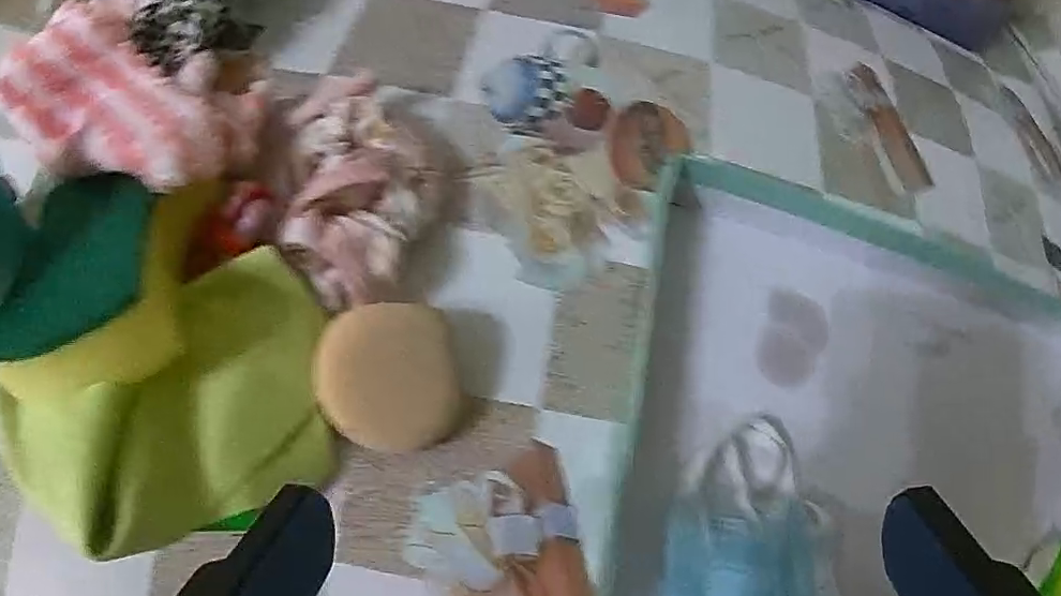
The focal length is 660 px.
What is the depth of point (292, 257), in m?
0.206
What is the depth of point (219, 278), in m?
0.186
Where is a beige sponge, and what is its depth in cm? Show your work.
Pixel: (389, 392)
Endpoints: (370, 305), (400, 453)
Apparent size = √((400 − 370)² + (453 − 305)²) = 151 px
True size ≈ 4.8 cm
Depth = focal length × true size / apparent size = 660 × 4.8 / 151 = 21.0 cm
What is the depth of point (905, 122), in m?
0.358
